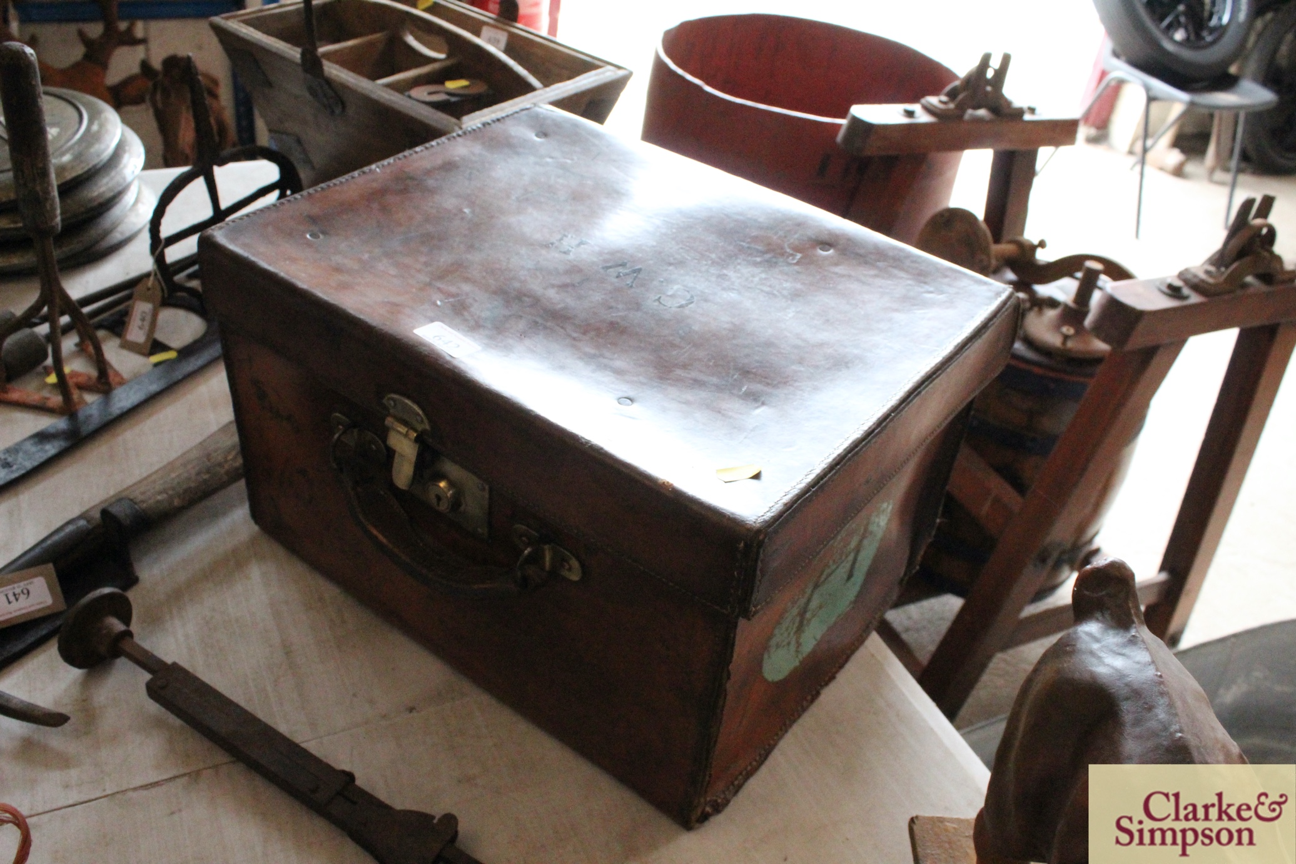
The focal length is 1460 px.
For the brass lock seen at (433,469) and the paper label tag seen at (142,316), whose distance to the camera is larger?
The paper label tag.
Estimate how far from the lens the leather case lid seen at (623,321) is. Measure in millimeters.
Approximately 931 millimeters.
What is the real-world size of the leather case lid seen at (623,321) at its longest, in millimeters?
Approximately 500 millimeters.
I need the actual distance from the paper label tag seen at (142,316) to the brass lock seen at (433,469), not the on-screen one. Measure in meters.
Approximately 0.438 meters.
